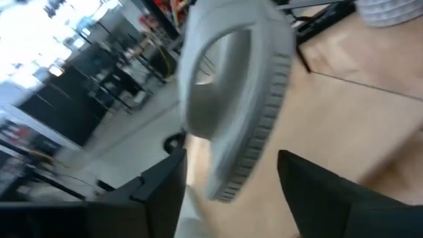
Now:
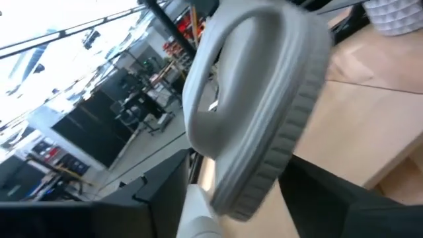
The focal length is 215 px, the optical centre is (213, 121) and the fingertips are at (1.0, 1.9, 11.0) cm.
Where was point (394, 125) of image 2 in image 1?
[378, 126]
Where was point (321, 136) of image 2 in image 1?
[306, 132]
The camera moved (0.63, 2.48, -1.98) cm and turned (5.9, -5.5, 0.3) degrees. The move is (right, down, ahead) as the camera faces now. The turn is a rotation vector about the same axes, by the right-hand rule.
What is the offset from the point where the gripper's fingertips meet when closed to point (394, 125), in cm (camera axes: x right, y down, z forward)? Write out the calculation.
In image 1: (378, 126)
Lens distortion: small
Corrected for the turn = (378, 126) rotated by (-5.9, 5.5, -0.3) degrees = (415, 149)
Shift in y = 149 − 125 = 24 px
Pixels from centre = 149 − 121 = 28 px
Depth = (focal length × move down − pixels from centre × move ahead) ÷ shift = (215 × 2.48 − 28 × (-1.98)) ÷ 24 = (533.2 − (-55.44)) ÷ 24 = 588.64 ÷ 24 = 24.5 cm
Right of the camera ≈ 20.9 cm
Down from the camera ≈ 0.6 cm
From the fingertips = (right, down, depth) − fingertips = (20.9, 0.6, 24.5) − (1.0, 1.9, 11.0) = (19.9, -1.3, 13.5) cm
If I closed now, would that point be between the fingertips? no
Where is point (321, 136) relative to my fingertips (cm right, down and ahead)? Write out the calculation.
In image 1: (306, 132)
Lens distortion: small
Corrected for the turn = (306, 132) rotated by (-5.9, 5.5, -0.3) degrees = (333, 155)
Shift in y = 155 − 136 = 19 px
Pixels from centre = 155 − 121 = 34 px
Depth = (focal length × move down − pixels from centre × move ahead) ÷ shift = (215 × 2.48 − 34 × (-1.98)) ÷ 19 = (533.2 − (-67.32)) ÷ 19 = 600.52 ÷ 19 = 31.6 cm
Right of the camera ≈ 16.1 cm
Down from the camera ≈ 2.3 cm
From the fingertips = (right, down, depth) − fingertips = (16.1, 2.3, 31.6) − (1.0, 1.9, 11.0) = (15.1, 0.4, 20.6) cm
If I closed now, would that point be between the fingertips? no
